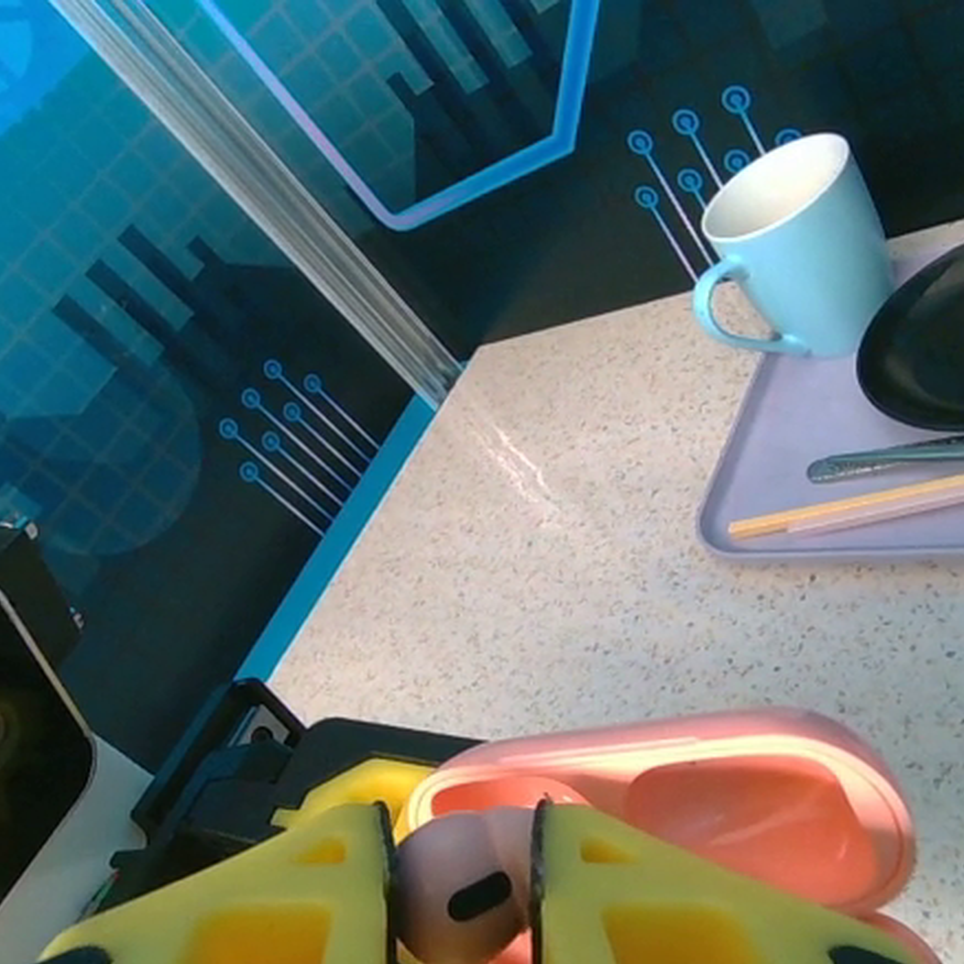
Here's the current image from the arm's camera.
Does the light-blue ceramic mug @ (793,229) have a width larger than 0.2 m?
no

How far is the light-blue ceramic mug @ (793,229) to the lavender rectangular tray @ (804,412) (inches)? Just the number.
4.1

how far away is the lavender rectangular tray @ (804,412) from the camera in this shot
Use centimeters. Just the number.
49.2

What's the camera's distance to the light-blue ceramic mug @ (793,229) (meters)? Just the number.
0.441

